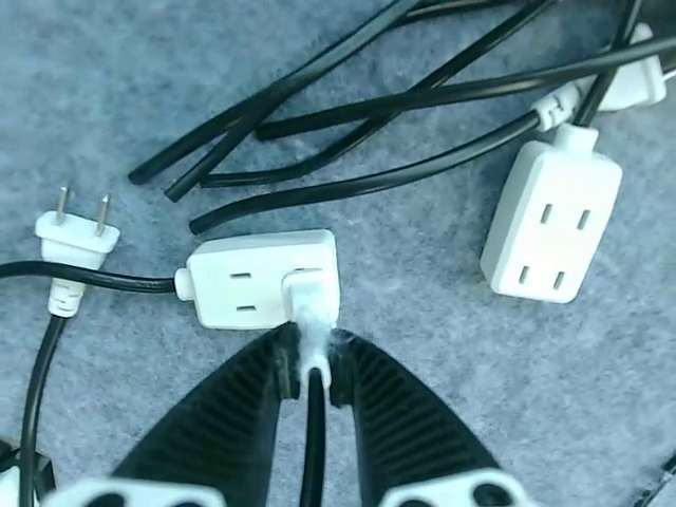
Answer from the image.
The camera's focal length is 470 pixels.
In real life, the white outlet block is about 5.8 cm long.
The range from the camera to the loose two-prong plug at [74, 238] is 16.6 cm.
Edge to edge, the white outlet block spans 3.3 cm.
